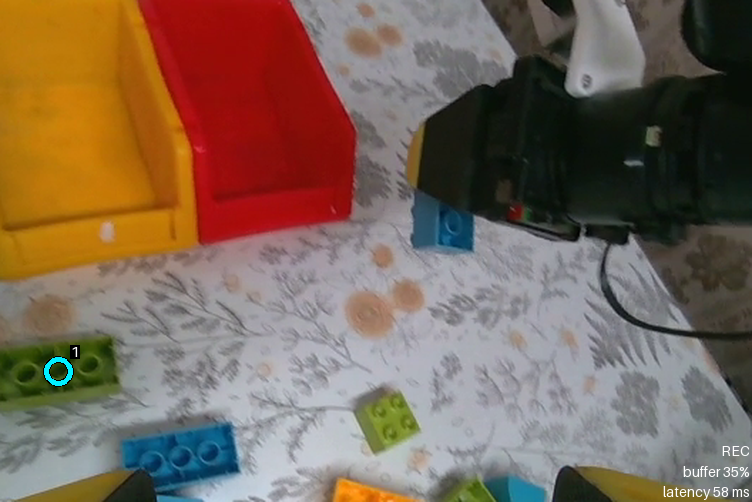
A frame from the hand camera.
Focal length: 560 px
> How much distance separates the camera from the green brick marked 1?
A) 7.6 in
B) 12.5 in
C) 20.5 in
B
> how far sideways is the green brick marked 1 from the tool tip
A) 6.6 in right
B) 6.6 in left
B
